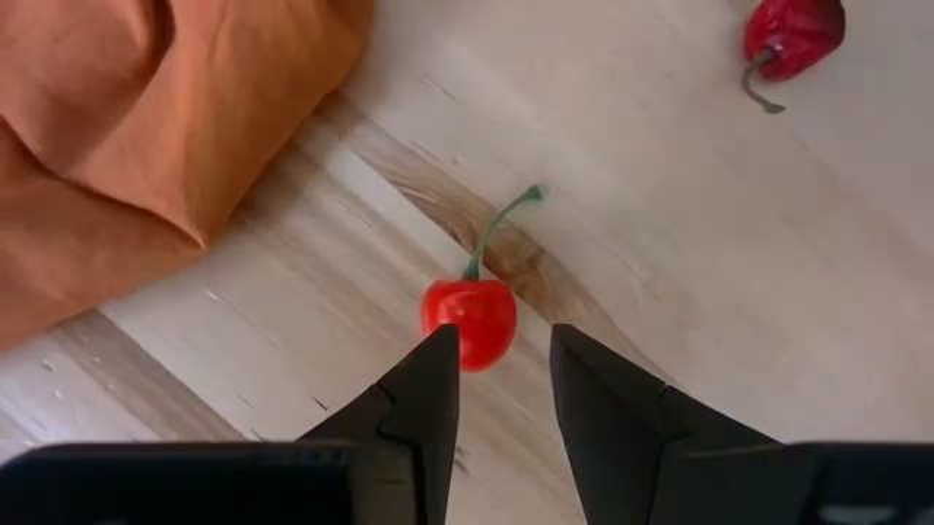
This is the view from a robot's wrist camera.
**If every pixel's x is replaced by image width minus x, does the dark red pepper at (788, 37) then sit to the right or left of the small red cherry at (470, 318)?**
Left

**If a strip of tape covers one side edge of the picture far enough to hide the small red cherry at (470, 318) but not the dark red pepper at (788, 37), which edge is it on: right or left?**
Left

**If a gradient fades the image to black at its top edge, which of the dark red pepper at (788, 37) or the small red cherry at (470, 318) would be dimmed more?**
The dark red pepper

